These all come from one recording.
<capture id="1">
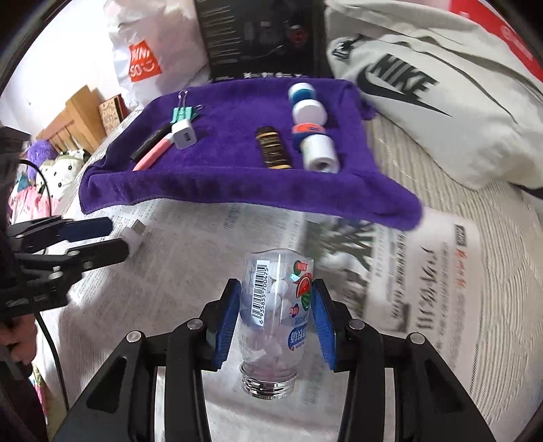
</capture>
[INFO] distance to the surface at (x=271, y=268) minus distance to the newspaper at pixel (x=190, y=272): -5.1 cm
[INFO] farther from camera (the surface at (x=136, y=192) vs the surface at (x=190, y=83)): The surface at (x=190, y=83)
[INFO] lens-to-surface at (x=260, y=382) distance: 8.8 cm
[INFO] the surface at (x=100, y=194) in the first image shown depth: 19.9 cm
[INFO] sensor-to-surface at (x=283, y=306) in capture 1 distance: 9.8 cm
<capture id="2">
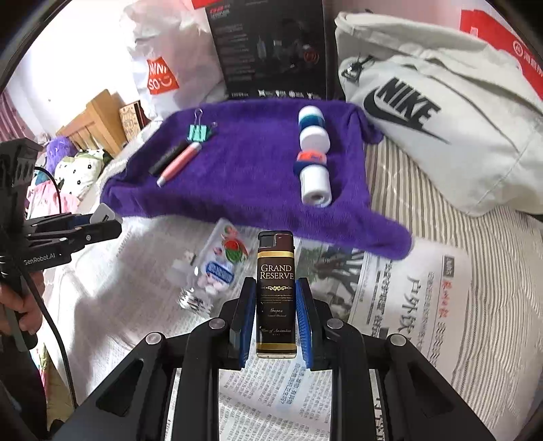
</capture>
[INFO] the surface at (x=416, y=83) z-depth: 15.6 cm
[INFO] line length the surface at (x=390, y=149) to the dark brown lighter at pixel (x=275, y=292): 25.7 cm
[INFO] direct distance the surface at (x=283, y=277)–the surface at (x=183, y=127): 35.0 cm
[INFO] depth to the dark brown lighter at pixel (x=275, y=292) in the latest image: 11.6 cm
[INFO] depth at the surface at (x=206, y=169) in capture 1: 15.6 cm
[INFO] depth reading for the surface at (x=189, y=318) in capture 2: 16.5 cm
